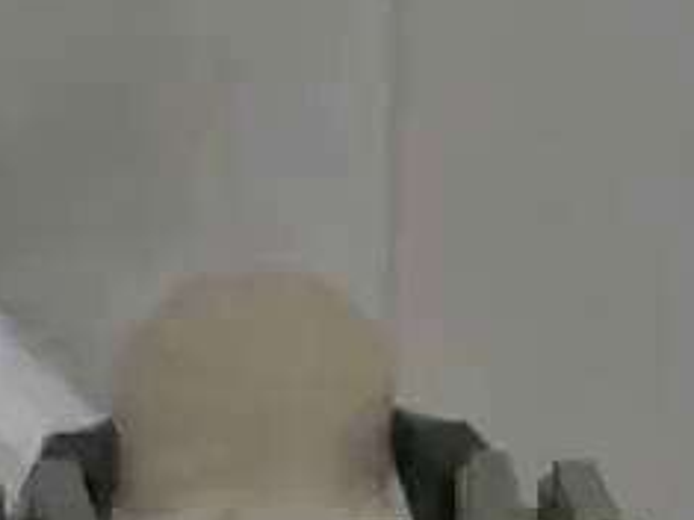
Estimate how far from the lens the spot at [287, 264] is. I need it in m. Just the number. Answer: 0.514
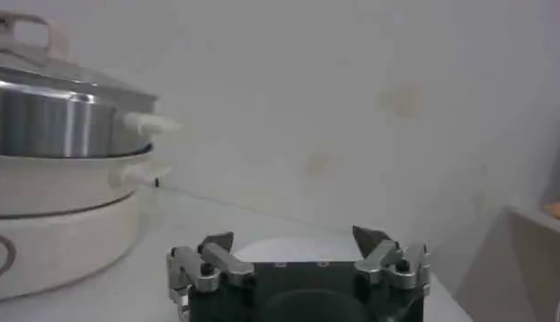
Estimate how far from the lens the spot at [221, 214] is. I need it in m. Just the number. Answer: 0.625
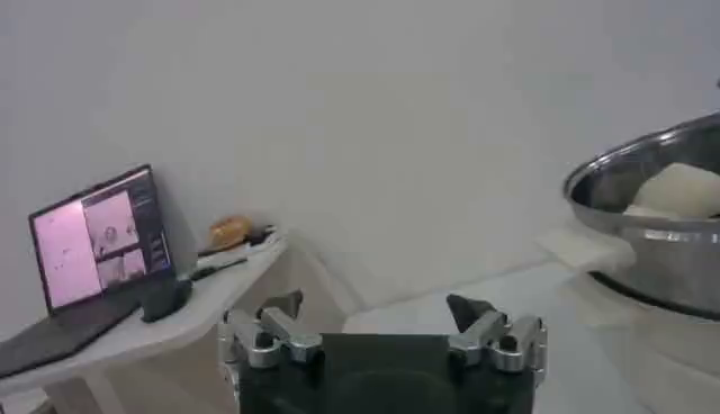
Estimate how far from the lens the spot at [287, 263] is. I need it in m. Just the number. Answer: 0.809
